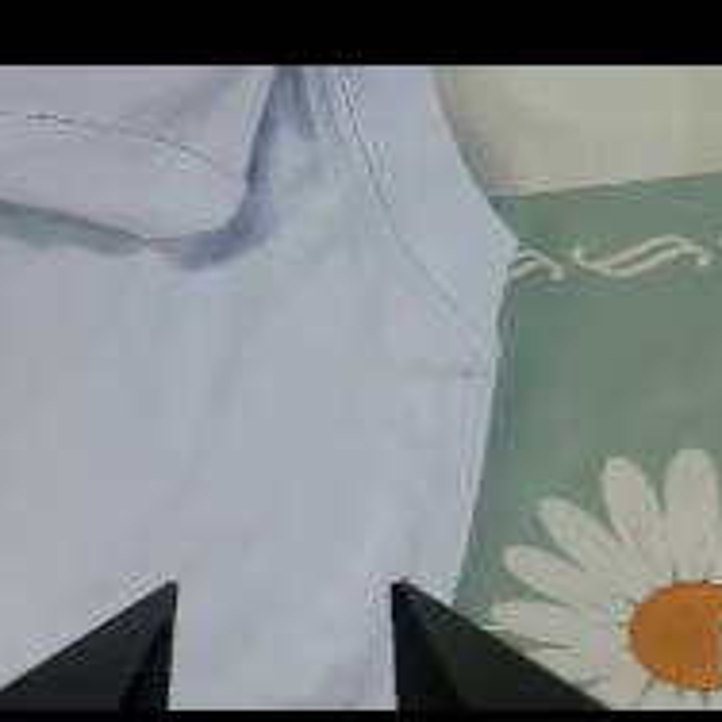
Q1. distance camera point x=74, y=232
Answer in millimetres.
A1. 286mm or so.

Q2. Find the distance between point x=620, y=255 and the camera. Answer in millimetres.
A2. The camera is 249mm from point x=620, y=255.

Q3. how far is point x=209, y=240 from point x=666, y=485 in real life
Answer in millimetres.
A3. 156mm

